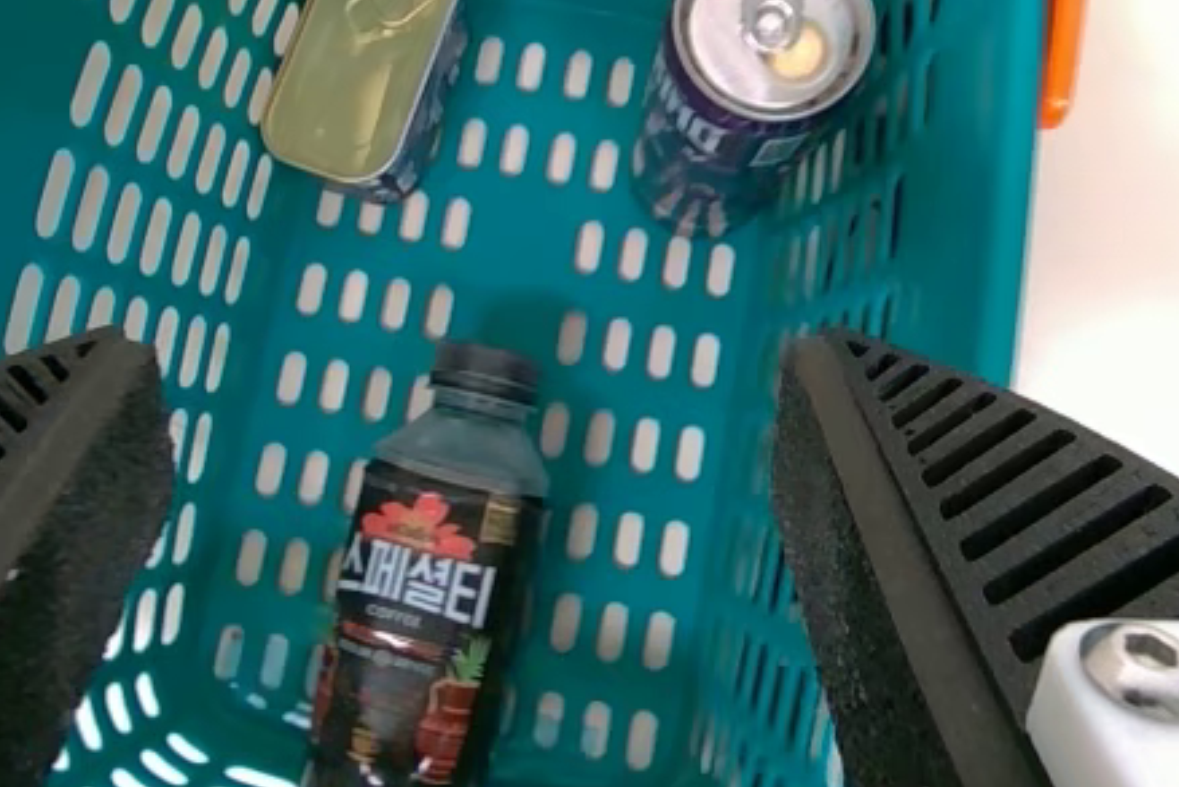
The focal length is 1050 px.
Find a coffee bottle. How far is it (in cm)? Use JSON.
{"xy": [406, 723], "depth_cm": 33.3}
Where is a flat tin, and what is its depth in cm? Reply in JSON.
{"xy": [363, 55], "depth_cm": 39.3}
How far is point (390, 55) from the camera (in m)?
0.392
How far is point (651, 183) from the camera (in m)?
0.381
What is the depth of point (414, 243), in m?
0.431
